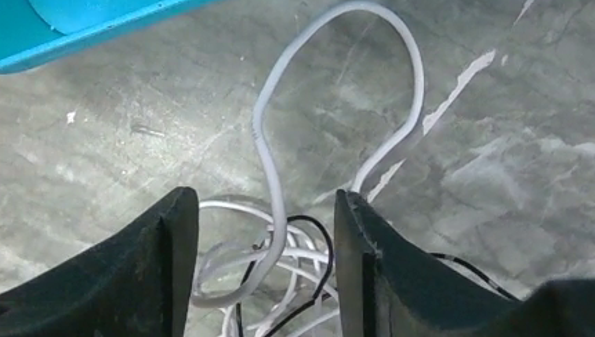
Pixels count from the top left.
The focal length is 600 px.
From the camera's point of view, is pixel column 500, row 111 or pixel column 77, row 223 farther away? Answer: pixel column 77, row 223
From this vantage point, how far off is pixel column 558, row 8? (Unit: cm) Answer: 16.3
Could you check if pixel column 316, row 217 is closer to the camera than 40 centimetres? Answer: yes
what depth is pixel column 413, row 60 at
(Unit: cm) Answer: 17.1
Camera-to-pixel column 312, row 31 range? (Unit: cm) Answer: 17.2
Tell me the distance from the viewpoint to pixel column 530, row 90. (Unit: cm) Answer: 17.1
